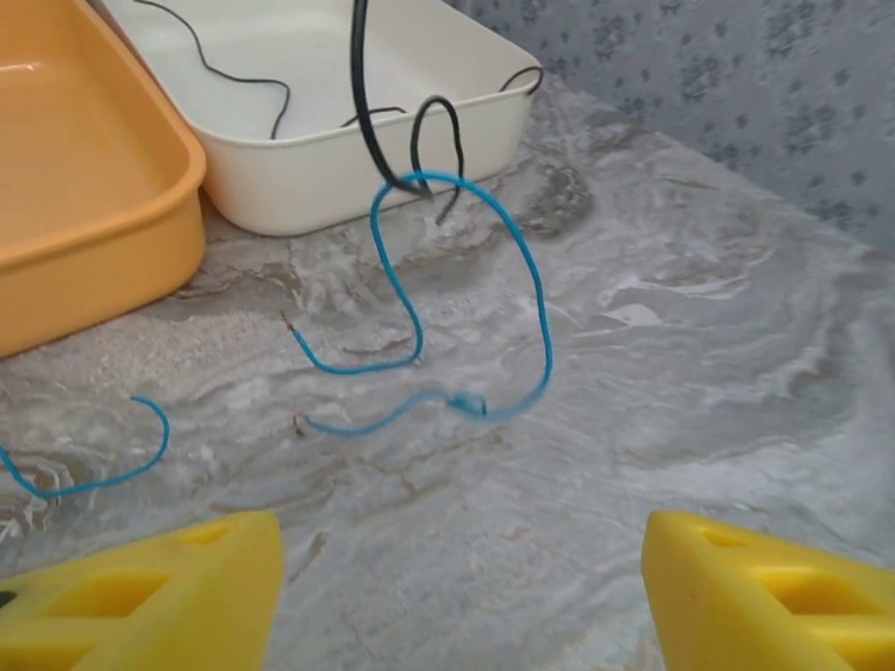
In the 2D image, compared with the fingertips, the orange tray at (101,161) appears higher.
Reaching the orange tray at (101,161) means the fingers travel 10 inches left, 1 inch up and 13 inches forward.
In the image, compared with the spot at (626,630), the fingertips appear higher.
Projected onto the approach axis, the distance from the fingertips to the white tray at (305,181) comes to 10 inches.
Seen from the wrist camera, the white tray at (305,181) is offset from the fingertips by 4 inches left.
